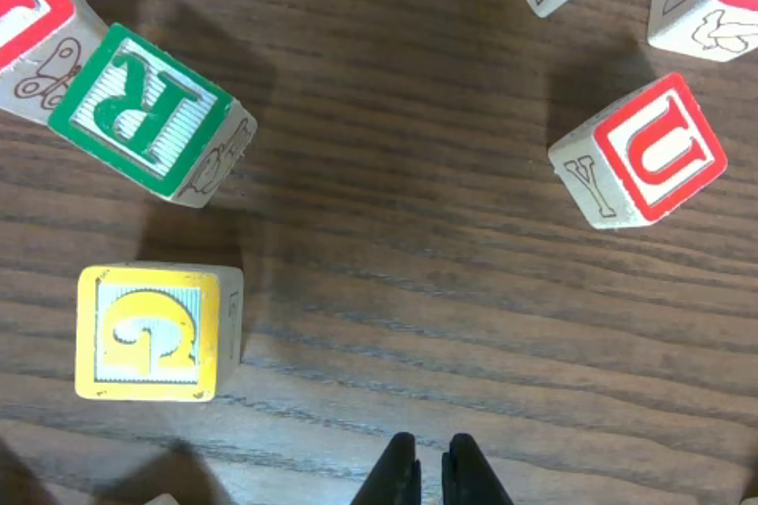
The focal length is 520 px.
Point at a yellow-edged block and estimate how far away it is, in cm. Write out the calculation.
Position in the image: (161, 310)
Endpoints: (156, 399), (161, 265)
Size in pixels = √((161 - 156)² + (399 - 265)²) = 134 px
Physical size ≈ 3.1 cm
Depth = focal length × physical size / size in pixels = 520 × 3.1 / 134 = 12.0 cm
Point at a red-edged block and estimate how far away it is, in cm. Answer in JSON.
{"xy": [8, 43], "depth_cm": 10.7}
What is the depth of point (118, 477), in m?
0.146
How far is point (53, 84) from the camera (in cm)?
12.0
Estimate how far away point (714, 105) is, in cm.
16.8
